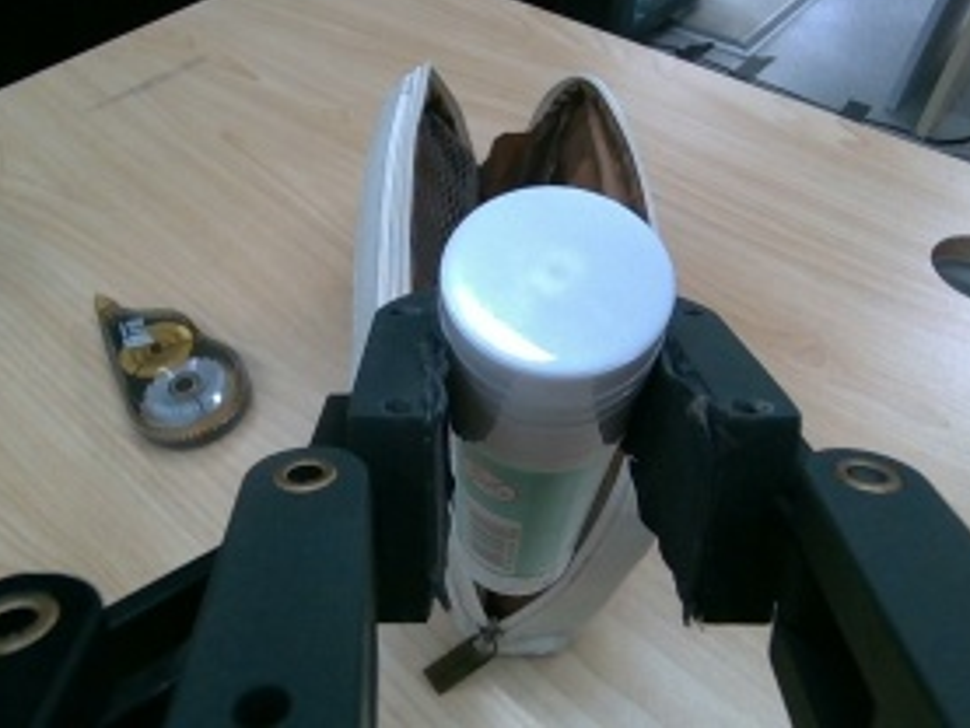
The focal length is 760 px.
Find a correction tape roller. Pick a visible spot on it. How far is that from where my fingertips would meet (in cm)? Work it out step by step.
Where the fingertips would meet: at (538, 351), depth ~ 11.2 cm
Correction tape roller: at (176, 369), depth ~ 31.9 cm
Ahead = object depth - fingertip depth = 31.9 - 11.2 = 20.7 cm
Right of the fingertips ~ -13.5 cm
Down from the fingertips ~ 1.9 cm
Total distance = sqrt(ahead**2 + right**2 + down**2) = sqrt(20.7**2 + (-13.5)**2 + 1.9**2) = 24.8 cm
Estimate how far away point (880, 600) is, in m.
0.055
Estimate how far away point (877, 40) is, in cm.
176.0
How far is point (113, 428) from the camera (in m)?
0.316
